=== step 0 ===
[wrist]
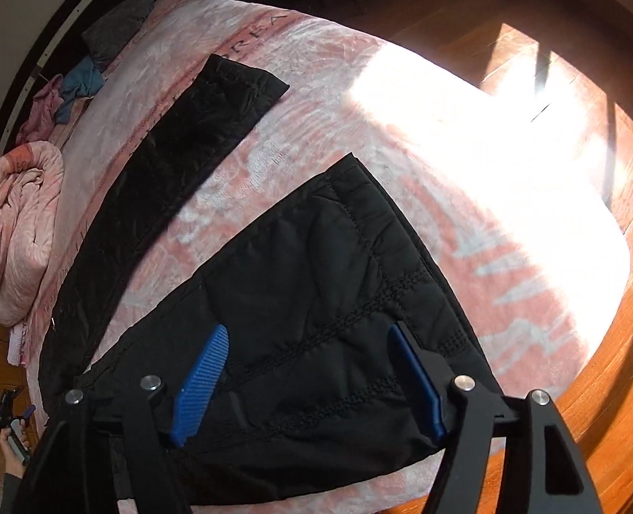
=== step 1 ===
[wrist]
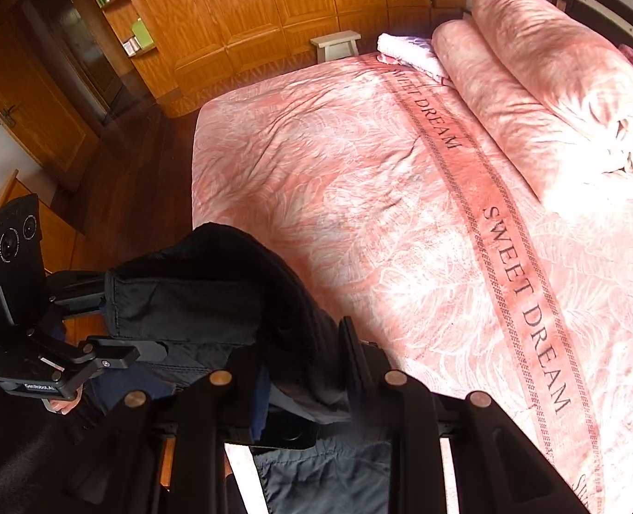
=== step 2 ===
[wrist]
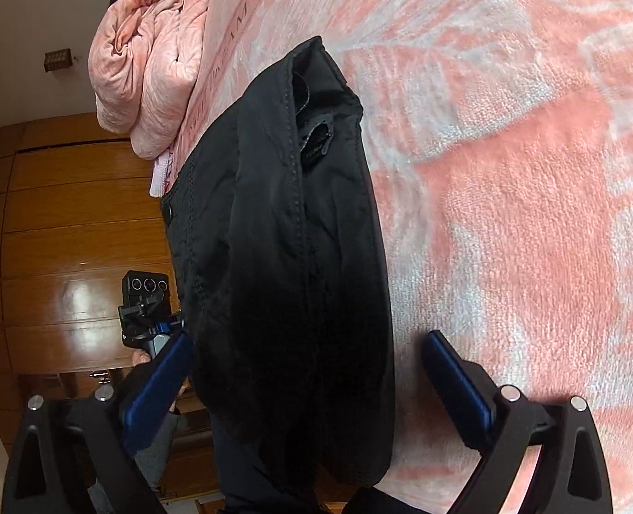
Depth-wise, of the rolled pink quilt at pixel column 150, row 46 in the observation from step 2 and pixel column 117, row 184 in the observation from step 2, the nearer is the rolled pink quilt at pixel column 150, row 46 in the observation from step 2.
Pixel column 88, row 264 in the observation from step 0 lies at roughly 34.4 centimetres from the camera.
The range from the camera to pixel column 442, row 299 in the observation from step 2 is 11.4 centimetres.
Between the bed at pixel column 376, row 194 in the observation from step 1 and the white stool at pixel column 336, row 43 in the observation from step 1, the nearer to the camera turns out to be the bed.
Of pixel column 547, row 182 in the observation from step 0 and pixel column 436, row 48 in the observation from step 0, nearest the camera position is pixel column 547, row 182 in the observation from step 0.
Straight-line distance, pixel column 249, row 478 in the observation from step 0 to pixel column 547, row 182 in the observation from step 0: 31.3 centimetres.
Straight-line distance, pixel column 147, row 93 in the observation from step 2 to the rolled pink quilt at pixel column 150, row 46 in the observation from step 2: 15.8 centimetres.
